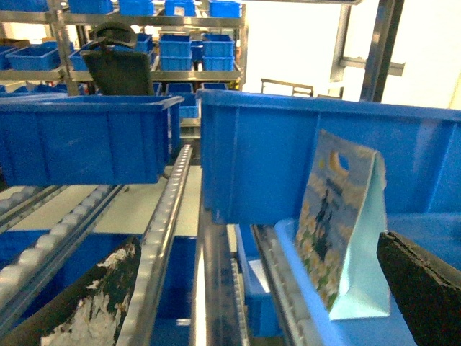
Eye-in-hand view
Distance from the fingertips to the conveyor rollers at (166, 217): 41.7 cm.
